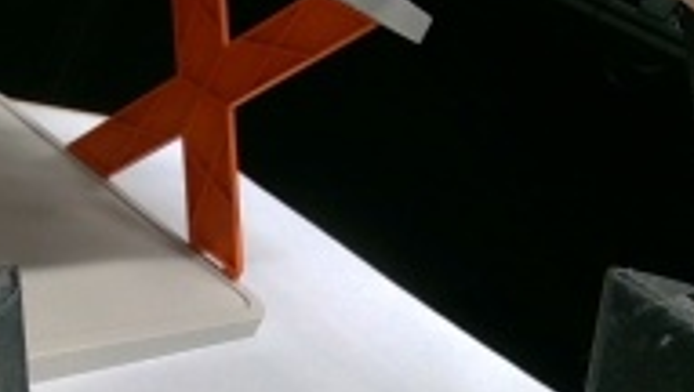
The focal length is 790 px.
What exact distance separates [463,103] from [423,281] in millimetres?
327

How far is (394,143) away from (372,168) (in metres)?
0.062

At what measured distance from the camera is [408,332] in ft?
1.795

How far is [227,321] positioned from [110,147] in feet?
0.486

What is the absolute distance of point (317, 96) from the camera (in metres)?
1.556

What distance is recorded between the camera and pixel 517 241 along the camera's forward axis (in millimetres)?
1417

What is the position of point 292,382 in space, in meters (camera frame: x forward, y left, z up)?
(0.374, 0.027, -0.090)

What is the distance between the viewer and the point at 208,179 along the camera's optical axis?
0.430 m

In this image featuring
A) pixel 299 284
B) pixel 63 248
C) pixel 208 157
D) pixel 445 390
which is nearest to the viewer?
pixel 63 248

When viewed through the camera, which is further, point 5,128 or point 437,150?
point 437,150

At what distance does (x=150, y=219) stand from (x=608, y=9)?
1053 mm

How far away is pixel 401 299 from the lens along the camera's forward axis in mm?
614

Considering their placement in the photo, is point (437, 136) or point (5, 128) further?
point (437, 136)

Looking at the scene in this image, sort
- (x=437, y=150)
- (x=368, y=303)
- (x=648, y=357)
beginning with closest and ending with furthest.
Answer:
(x=648, y=357) → (x=368, y=303) → (x=437, y=150)

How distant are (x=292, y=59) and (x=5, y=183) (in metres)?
0.161

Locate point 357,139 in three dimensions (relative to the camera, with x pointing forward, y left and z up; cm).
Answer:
(152.6, -1.5, 10.5)

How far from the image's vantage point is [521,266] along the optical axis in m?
1.414

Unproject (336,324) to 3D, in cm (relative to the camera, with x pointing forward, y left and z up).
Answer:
(48.2, 0.8, -7.9)

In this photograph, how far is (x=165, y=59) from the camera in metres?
1.711

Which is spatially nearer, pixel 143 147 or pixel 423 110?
pixel 143 147

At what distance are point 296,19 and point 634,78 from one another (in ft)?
3.477

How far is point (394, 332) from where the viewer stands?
0.528 meters

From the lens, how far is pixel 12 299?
86 millimetres
